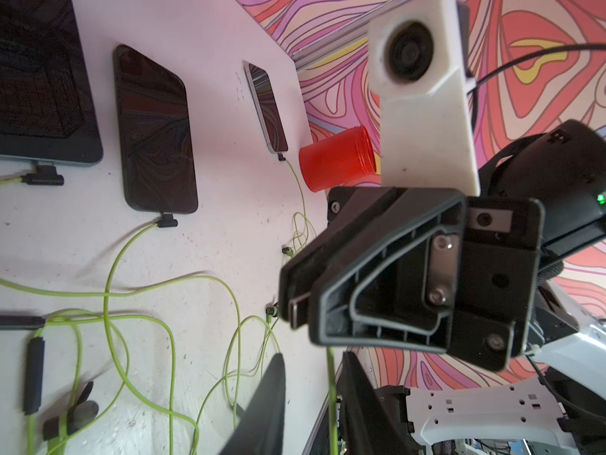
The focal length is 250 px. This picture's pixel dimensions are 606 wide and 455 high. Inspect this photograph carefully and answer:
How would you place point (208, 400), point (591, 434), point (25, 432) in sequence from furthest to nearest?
point (591, 434)
point (208, 400)
point (25, 432)

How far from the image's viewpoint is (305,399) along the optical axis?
1.330 ft

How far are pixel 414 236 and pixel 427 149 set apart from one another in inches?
2.29

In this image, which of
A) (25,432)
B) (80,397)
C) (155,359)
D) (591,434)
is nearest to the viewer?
(25,432)

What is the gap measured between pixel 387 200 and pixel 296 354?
35.8 cm

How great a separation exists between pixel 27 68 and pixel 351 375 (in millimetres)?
264

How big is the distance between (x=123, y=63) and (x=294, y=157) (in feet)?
1.15

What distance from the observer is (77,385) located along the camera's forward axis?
0.17 m

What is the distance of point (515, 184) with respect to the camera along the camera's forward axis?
160mm

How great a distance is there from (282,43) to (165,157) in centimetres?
56.0

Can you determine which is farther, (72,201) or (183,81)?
(183,81)

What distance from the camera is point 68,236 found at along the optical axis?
18.3 cm

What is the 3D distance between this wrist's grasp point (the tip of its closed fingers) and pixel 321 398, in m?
0.43

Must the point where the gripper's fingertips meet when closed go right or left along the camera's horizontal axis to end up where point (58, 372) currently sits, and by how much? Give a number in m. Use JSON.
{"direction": "left", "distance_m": 0.155}

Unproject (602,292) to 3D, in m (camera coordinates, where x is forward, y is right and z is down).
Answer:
(0.521, 0.646, 0.132)

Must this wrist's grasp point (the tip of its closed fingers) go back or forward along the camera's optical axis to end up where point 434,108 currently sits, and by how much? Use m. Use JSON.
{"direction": "forward", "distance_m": 0.022}

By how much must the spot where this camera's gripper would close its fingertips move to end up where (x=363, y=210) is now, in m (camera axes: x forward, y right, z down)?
(0.006, 0.021, -0.056)

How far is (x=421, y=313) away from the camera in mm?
108

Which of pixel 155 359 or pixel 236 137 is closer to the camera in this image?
pixel 155 359

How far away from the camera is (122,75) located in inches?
9.25

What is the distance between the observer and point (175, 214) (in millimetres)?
263

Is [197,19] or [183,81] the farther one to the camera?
[197,19]

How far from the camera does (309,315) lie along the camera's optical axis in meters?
0.07

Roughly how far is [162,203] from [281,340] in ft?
0.81

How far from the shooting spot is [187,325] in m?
0.25

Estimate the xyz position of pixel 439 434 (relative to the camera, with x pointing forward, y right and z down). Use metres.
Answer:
(0.370, 0.202, 0.286)

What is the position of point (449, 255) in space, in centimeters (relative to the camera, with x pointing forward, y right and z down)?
(10.5, 6.2, 1.1)
